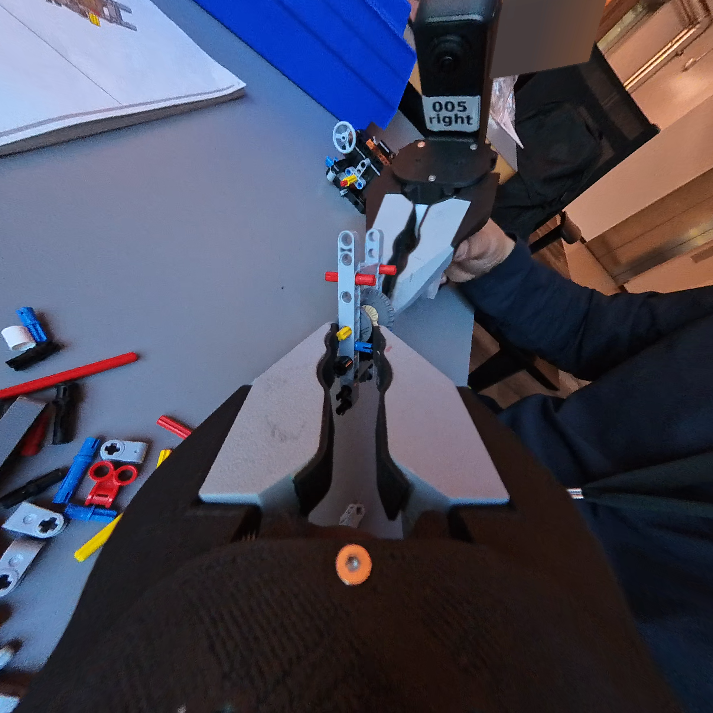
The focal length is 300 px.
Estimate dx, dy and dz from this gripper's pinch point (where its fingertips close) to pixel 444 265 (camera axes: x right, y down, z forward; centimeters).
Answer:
(5.9, -4.6, 4.8)

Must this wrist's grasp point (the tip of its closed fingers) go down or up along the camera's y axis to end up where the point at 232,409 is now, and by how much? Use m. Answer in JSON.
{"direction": "down", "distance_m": 0.030}

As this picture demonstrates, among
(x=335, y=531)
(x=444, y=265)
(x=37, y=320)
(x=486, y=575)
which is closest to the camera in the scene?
(x=486, y=575)

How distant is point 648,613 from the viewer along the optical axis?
0.182 m

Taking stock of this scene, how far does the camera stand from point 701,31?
410.7 cm

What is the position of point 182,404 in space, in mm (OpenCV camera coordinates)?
(-87, 24, 149)

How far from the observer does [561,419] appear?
294 millimetres

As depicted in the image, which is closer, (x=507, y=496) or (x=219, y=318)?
(x=507, y=496)

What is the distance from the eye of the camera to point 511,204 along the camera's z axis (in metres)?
0.959

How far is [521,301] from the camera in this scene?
352 mm

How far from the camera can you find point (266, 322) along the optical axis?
0.641 ft

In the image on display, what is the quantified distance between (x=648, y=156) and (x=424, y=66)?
6.172 meters

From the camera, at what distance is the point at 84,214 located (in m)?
0.159

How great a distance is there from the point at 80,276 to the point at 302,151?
243 millimetres

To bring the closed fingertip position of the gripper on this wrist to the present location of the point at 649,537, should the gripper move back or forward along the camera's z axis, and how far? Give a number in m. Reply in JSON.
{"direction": "forward", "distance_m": 0.051}

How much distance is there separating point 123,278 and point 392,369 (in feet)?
0.499

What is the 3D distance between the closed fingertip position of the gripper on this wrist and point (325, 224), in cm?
16.3

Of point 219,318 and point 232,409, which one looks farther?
point 219,318

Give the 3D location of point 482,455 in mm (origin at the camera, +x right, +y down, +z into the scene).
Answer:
(31, 24, 73)

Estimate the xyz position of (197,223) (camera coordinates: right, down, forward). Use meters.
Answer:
(-0.104, -0.087, 0.196)

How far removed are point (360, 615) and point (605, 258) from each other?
6.392 m

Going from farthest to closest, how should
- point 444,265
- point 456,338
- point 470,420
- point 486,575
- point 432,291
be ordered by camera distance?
1. point 456,338
2. point 432,291
3. point 444,265
4. point 470,420
5. point 486,575

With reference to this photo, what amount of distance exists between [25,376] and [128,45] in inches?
10.16

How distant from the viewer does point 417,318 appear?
29.6 centimetres

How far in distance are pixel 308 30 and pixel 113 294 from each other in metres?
0.348

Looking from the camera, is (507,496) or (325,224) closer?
(507,496)

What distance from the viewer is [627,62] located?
460.6 cm
